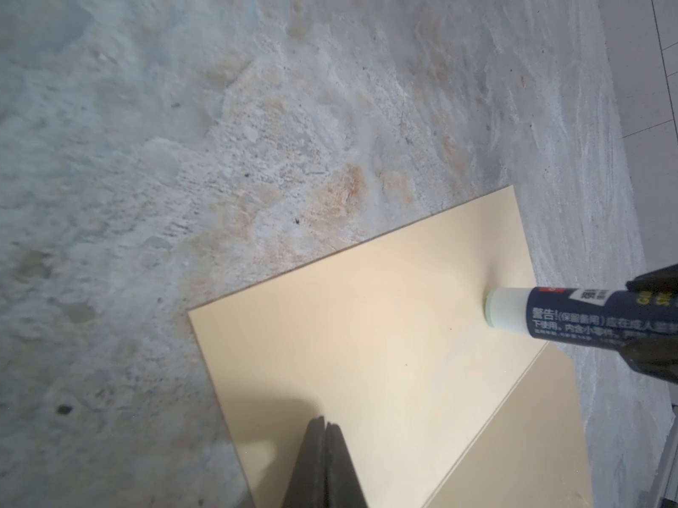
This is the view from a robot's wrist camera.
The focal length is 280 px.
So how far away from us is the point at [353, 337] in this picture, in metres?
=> 0.111 metres
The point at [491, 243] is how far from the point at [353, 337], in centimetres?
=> 12.4 centimetres
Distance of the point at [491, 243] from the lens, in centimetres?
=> 18.7 centimetres
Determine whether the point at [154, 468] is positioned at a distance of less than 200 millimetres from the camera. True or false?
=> True
